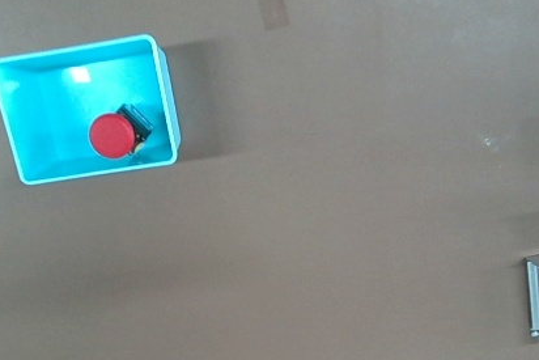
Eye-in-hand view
Would a 7 centimeters slot accommodate the red button widthwise?
yes
Please tell me the depth of the red button as seen from the camera.
42.8 centimeters
